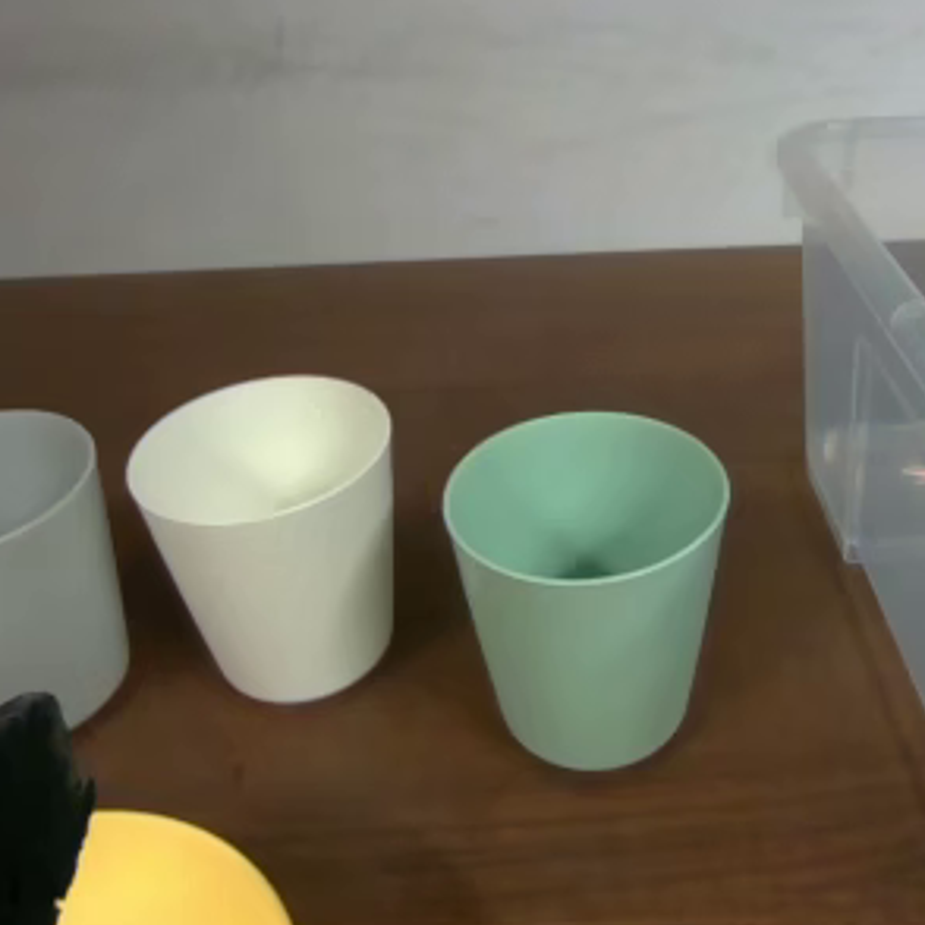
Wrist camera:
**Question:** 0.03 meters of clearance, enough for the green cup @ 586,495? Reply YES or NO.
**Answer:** NO

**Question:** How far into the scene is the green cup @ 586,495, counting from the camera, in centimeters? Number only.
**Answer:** 32.0

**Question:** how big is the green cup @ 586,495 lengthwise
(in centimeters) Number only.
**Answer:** 10.0

